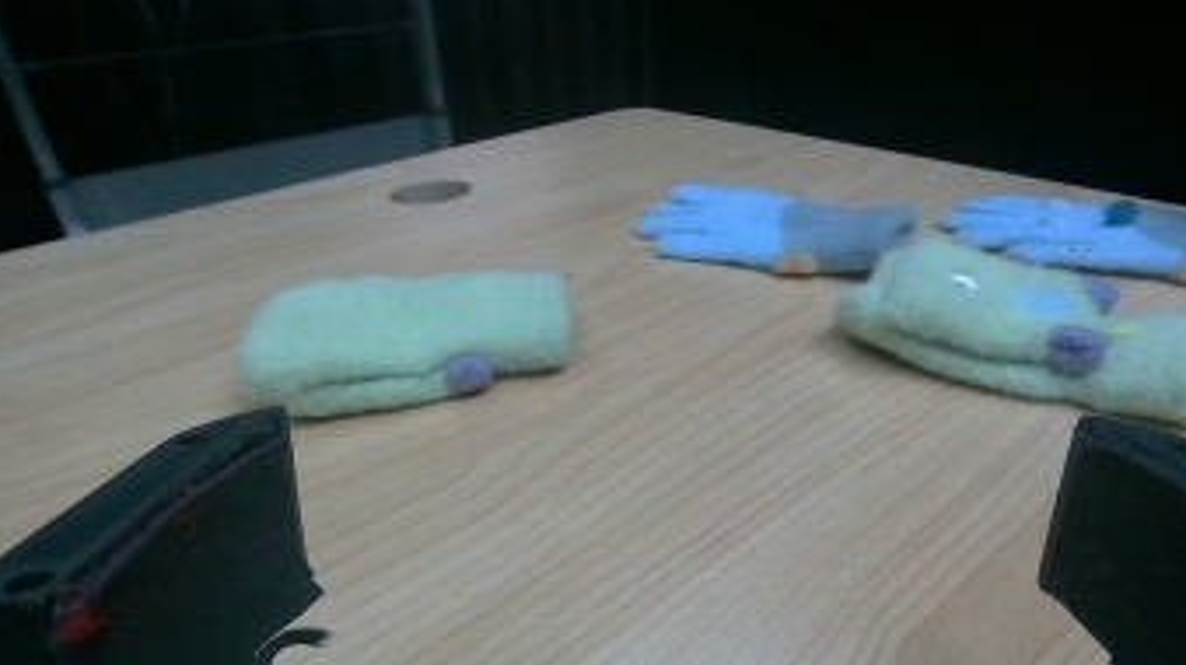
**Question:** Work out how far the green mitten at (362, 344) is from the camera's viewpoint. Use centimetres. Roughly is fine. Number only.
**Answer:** 25

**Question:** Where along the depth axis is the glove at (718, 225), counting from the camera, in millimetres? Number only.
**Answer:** 363

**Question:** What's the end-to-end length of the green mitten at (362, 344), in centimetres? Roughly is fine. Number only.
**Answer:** 11

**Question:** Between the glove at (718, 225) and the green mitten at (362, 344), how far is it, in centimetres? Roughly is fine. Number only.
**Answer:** 19

